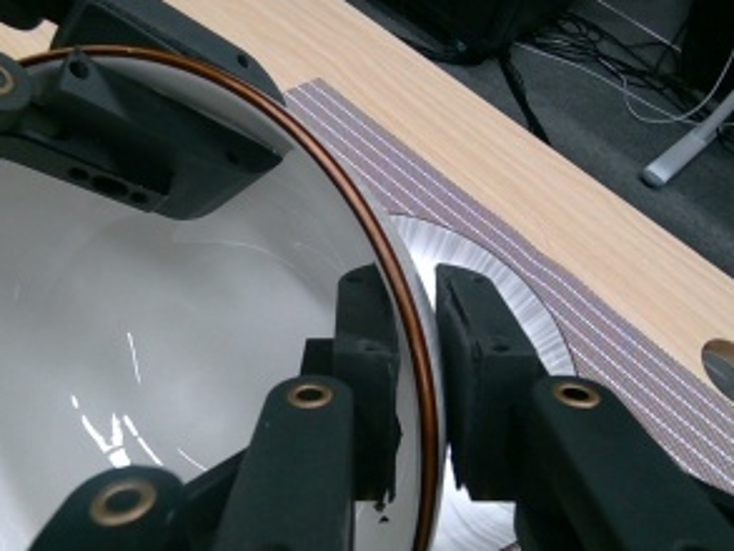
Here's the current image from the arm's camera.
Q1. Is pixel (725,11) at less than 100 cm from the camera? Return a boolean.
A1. False

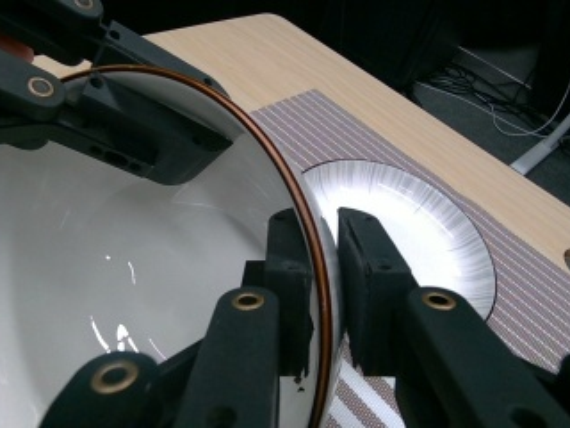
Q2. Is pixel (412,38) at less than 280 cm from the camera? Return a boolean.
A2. True

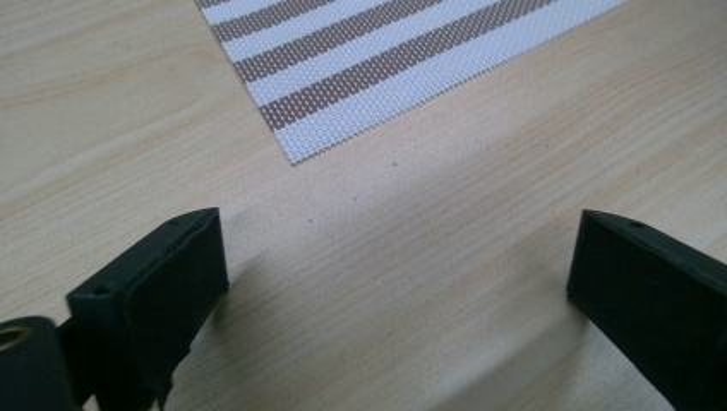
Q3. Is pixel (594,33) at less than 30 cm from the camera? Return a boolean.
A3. True

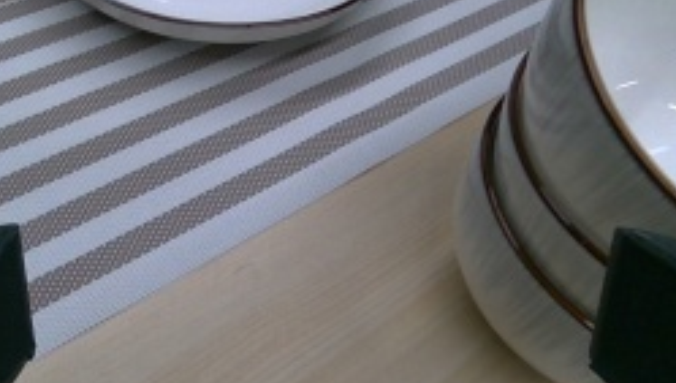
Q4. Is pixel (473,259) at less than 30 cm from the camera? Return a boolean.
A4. True

